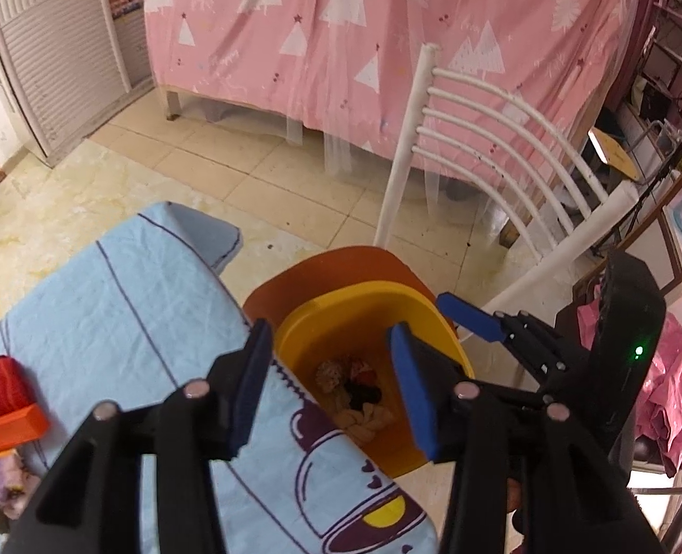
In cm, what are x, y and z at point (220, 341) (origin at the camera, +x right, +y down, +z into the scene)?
(-9.3, 5.1, 23.3)

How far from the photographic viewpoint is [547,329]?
0.200 m

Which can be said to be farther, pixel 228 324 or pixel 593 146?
pixel 593 146

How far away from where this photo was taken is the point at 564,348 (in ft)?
0.583

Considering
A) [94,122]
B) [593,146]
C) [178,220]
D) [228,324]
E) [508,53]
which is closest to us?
[228,324]

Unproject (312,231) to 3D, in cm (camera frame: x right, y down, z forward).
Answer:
(-11.0, -17.9, 124.2)

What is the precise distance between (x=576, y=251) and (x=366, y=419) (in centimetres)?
40.7

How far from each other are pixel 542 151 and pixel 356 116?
897 mm

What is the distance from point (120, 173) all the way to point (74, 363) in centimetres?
156.4

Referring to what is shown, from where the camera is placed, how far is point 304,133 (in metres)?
1.445

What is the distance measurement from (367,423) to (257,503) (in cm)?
34.0

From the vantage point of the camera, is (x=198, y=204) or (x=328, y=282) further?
(x=198, y=204)

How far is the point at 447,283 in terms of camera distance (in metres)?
1.178

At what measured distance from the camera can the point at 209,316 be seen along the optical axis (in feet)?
0.793

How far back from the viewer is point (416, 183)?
131.7 centimetres

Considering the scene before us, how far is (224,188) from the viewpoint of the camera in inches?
51.56

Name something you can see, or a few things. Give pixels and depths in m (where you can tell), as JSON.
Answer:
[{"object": "trash", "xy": [358, 389], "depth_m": 0.522}, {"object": "yellow bin", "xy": [306, 332], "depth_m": 0.402}, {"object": "chair", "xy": [498, 134]}, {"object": "worktop", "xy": [119, 301], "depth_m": 0.236}]

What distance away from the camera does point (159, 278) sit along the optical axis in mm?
251
